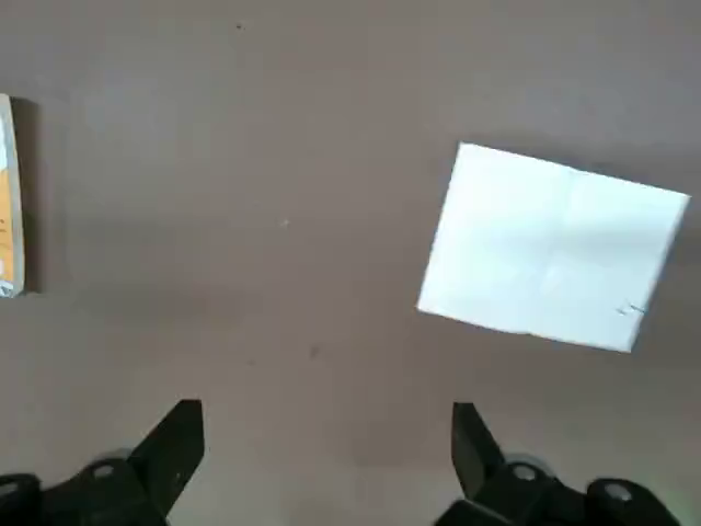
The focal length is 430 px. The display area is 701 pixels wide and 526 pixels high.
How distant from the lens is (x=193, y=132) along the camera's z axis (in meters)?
0.496

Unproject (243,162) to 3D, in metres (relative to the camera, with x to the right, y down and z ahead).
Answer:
(-0.129, -0.126, 0.504)

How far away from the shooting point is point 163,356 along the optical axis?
562mm

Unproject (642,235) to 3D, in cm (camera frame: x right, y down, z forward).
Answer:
(35.3, -4.2, 51.3)

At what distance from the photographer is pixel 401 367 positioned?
560 mm

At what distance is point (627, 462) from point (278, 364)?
50.2 centimetres

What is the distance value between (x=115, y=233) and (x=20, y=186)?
12.3 centimetres

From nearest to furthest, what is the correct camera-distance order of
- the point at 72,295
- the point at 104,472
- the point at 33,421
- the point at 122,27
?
the point at 104,472, the point at 122,27, the point at 72,295, the point at 33,421

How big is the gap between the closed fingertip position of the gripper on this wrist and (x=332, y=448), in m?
0.478

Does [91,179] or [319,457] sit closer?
[91,179]

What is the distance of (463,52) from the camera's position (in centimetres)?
47.3

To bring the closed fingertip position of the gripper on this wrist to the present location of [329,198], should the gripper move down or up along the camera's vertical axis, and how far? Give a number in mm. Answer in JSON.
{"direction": "up", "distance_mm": 135}

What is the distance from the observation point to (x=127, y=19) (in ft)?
1.540

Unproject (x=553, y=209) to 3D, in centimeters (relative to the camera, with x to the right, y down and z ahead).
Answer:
(24.0, -7.1, 50.5)

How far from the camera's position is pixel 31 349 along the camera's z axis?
0.561 m

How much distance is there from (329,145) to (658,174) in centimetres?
39.2

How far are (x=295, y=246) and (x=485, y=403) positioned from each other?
1.080 feet

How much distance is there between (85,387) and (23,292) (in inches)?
5.84

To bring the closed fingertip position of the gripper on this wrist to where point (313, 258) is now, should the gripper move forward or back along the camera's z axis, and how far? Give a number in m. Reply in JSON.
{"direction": "forward", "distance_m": 0.373}

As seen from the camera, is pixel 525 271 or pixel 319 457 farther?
pixel 319 457

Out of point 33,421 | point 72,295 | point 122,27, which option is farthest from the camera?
point 33,421

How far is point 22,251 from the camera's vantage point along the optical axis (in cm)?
51.3

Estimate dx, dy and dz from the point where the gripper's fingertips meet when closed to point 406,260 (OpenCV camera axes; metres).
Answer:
(0.076, -0.062, 0.372)

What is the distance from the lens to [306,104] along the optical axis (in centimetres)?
48.8

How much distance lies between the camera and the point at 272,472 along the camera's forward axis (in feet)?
1.970

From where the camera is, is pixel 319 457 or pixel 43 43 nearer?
pixel 43 43

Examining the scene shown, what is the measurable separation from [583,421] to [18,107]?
811mm
